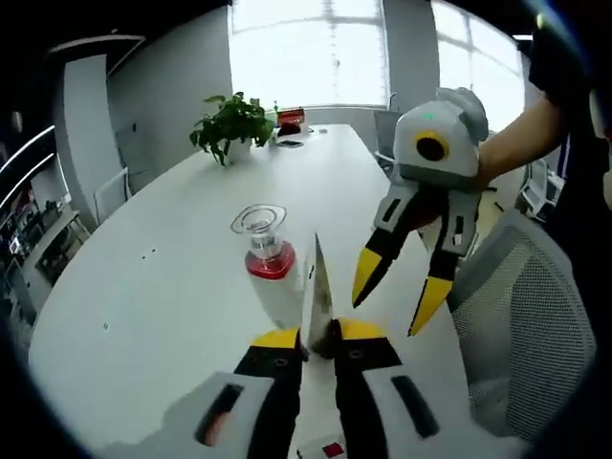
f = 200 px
Estimate how far the white table seen at x=172, y=287 lies from the pump bottle seen at x=269, y=258 in the physical scene.
11 inches
How far from point x=373, y=178 is point x=438, y=358?
21 inches
What distance separates point x=438, y=358 from the camera?
7 inches
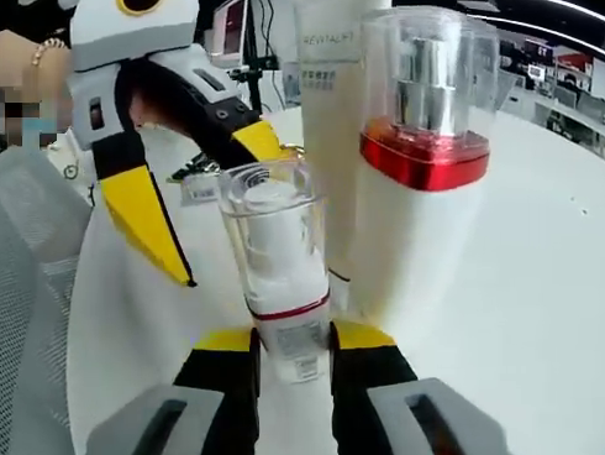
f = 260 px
Estimate how far the red-collared pump bottle seen at x=424, y=158 lies from point x=387, y=219 in the physical scene.
1 inch
How far from the white tube seen at x=337, y=98 is point x=145, y=224?
4 inches
What distance separates the white tube seen at x=337, y=98 from the camera?
4 inches
